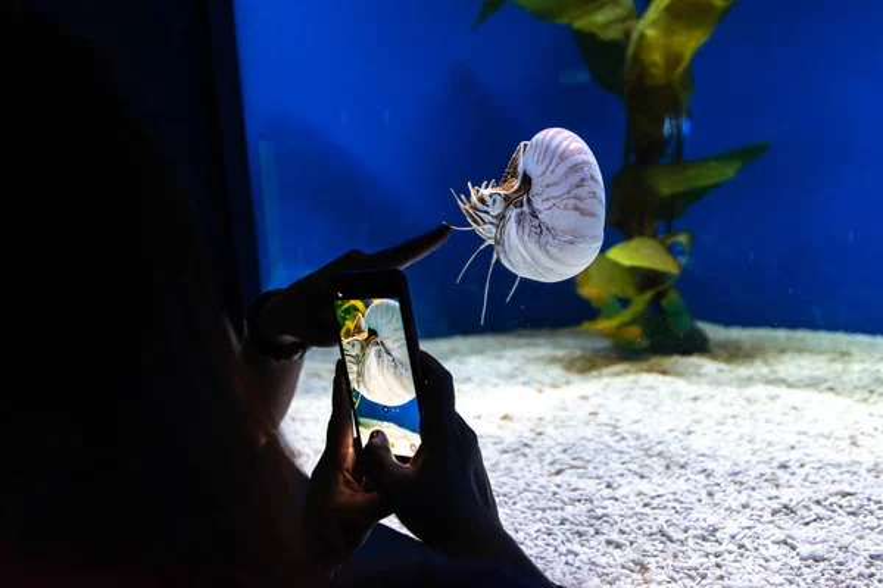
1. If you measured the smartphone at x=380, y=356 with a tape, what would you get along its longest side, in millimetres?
roughly 158 mm
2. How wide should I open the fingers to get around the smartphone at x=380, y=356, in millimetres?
roughly 61 mm
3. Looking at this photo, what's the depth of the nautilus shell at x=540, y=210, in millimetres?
roughly 748 mm
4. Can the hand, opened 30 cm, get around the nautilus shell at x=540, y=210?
yes
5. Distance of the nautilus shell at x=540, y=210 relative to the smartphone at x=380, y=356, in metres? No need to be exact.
roughly 0.20 m
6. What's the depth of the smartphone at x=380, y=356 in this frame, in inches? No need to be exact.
roughly 27 in
